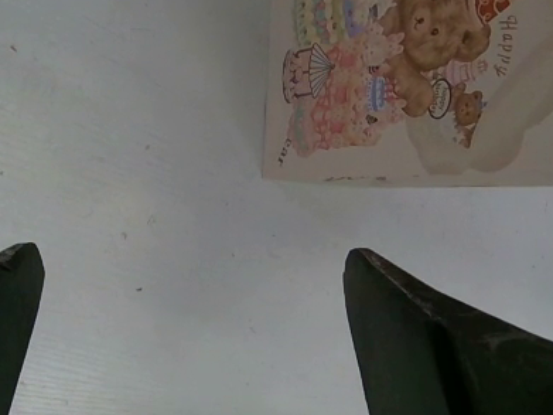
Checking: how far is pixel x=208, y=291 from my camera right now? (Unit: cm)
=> 36.1 cm
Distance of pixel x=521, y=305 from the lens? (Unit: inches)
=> 24.2 in
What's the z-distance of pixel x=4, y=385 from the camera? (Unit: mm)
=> 121 mm
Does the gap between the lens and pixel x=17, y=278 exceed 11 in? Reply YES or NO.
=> NO
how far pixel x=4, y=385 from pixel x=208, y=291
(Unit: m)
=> 0.241 m
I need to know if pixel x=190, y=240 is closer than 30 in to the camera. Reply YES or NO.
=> YES
